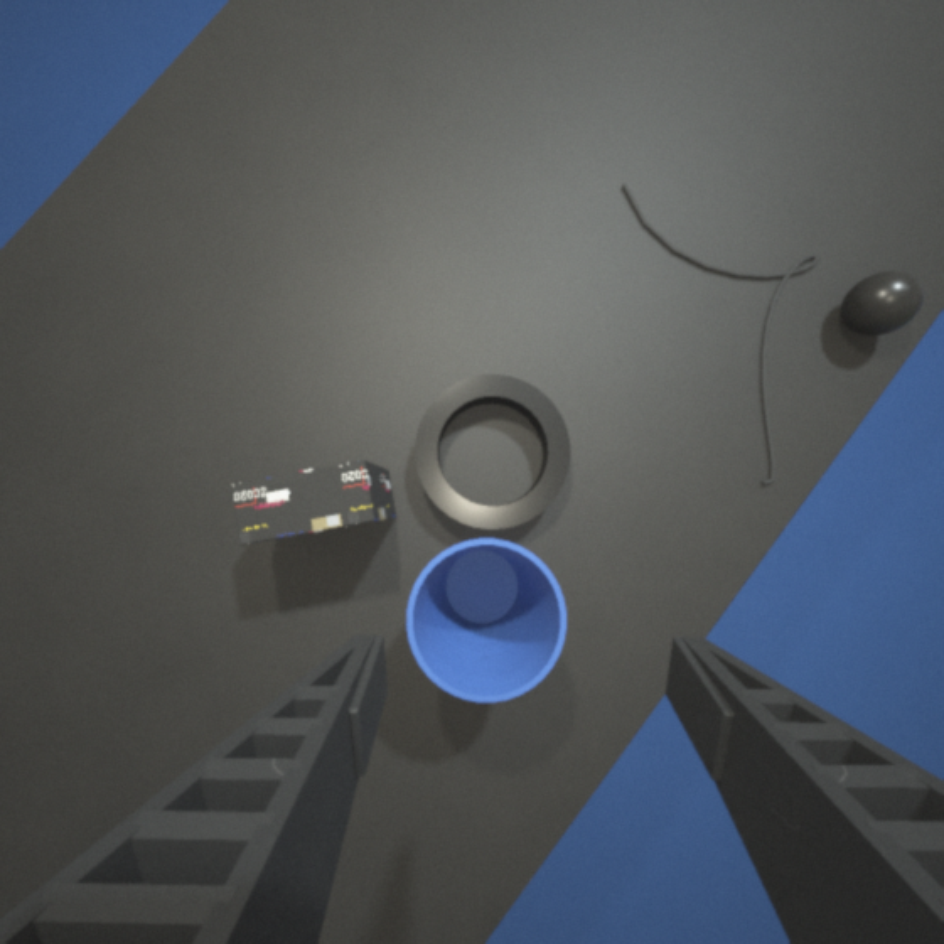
Question: How big a vertical shift, in the gripper frame, aims the gripper at the ball? Use millimeters.
Answer: Up 100 millimeters

Question: What distance is the roll of tape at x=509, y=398 from the robot's fingertips? Use millimeters.
Answer: 220 millimeters

Question: How much more forward travel do the fingers need to be level with the ball? Use millimeters.
Answer: 231 millimeters

Question: Is the robot's tool lined up with the cup, allowing 50 millimeters of error?
Answer: Nope

Question: Up or down, and how much, to bring the fingers in line with the surface at x=447, y=142 in the wrist camera picture? Use millimeters.
Answer: Up 226 millimeters

